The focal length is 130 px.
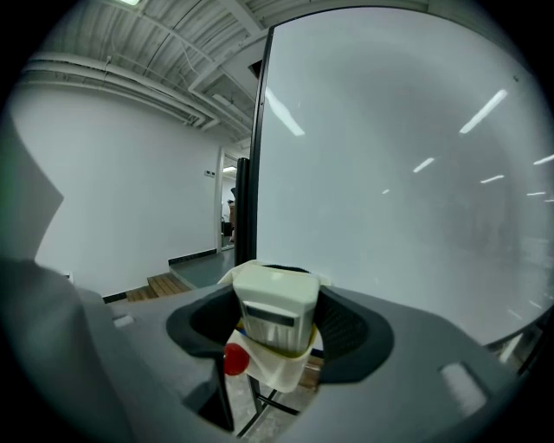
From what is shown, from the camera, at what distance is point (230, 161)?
287.5 centimetres

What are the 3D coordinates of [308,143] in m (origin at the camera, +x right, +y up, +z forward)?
(0.040, 0.102, 0.155)

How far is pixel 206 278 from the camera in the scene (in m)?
1.383

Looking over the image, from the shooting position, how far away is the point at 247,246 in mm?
208

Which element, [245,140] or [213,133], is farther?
[245,140]

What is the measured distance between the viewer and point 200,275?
1.434 m

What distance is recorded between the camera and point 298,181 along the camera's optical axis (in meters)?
0.164

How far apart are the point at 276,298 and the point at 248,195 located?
170mm

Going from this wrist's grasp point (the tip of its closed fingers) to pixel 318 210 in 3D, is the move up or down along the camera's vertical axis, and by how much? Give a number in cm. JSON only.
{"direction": "up", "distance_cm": 6.5}

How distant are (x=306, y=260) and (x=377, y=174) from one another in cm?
13.2

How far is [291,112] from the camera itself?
6.45 inches

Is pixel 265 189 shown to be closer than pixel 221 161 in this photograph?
Yes

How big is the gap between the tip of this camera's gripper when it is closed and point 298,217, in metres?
0.088

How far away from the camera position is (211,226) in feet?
7.475

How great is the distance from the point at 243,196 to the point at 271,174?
0.058 metres

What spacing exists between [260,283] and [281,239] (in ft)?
0.341

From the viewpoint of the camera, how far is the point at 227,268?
1725 millimetres

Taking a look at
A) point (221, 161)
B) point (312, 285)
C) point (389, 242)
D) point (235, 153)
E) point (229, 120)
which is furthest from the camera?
point (235, 153)

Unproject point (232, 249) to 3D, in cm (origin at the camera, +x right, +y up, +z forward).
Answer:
(-99.6, -62.4, 271.2)

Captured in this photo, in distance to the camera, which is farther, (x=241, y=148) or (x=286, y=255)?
(x=241, y=148)

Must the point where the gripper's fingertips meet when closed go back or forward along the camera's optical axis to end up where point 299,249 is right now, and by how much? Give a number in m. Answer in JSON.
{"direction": "forward", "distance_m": 0.058}

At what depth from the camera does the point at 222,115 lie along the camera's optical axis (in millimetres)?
1744

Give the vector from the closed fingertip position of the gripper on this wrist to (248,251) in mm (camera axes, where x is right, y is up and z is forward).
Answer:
(-41, 3, 100)

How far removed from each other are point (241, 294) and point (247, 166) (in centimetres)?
19.0

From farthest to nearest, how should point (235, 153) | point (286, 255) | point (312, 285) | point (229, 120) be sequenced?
point (235, 153) → point (229, 120) → point (286, 255) → point (312, 285)

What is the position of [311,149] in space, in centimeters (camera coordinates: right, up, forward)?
(4.2, 9.2, 15.4)

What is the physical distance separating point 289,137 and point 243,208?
129 mm
